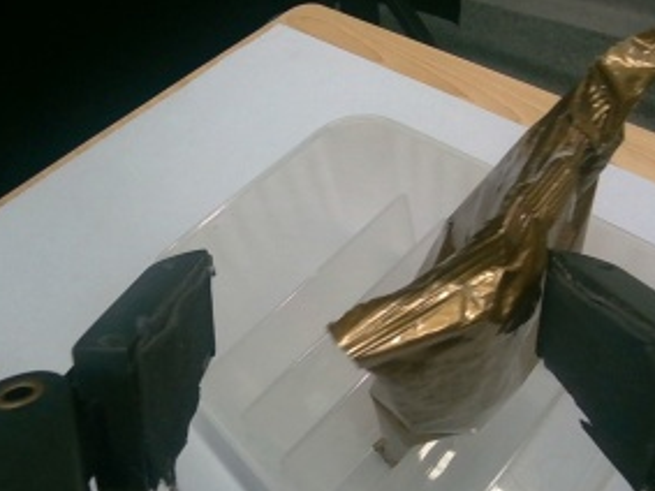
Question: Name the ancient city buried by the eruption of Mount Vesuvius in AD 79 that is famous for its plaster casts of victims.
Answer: Pompeii

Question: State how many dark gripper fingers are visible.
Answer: Two

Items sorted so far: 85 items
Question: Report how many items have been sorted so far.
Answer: 85 items

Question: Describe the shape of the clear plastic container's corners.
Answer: Rounded

Question: Need depth of point column 510, row 255 from the camera.
Answer: About 7.4 centimeters from the camera.

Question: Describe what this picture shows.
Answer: A crumpled gold foil packet stands in a translucent plastic bin on a white-topped table with wood-coloured edges, between the dark fingers of a gripper.

Question: Estimate how far from the lens the crumpled gold foil pouch at pixel column 510, row 255 is.
Answer: About 7.4 centimeters.

